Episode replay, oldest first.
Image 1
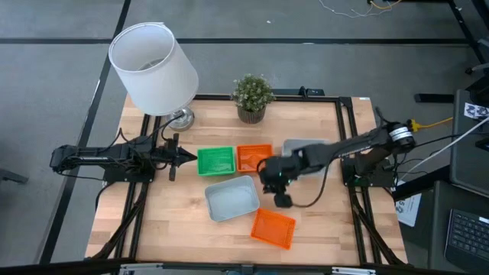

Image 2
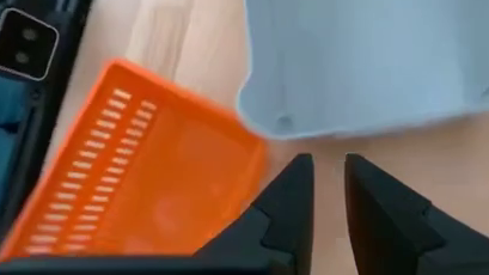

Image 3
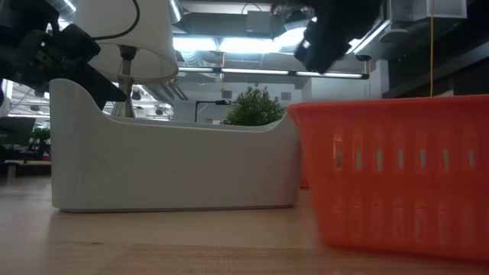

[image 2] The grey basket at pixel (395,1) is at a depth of 22.9 cm.
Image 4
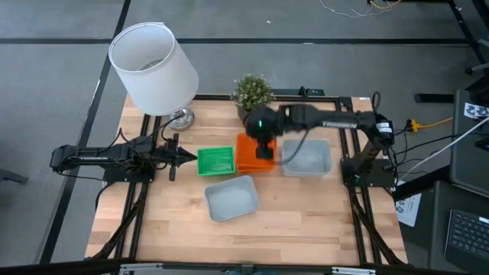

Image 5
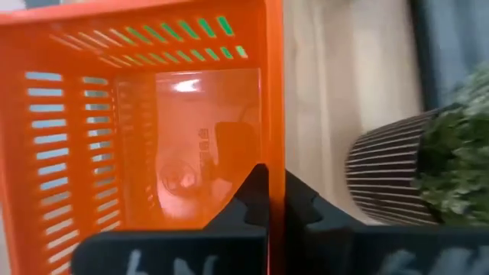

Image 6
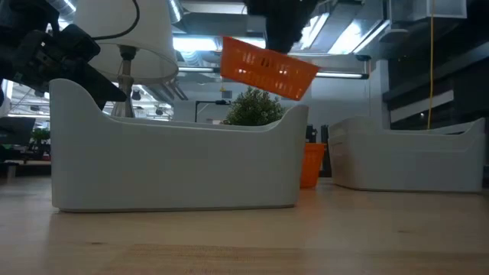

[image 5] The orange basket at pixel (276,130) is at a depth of 8.0 cm.
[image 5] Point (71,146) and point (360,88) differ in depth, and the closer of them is point (71,146).
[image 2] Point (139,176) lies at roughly 27.6 cm from the camera.
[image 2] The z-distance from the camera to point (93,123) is 24.5 cm.
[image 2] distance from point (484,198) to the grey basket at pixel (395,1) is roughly 12.9 cm
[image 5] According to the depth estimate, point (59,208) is 15.2 cm from the camera.
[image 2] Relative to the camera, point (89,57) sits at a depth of 30.9 cm.
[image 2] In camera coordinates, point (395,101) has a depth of 22.1 cm.
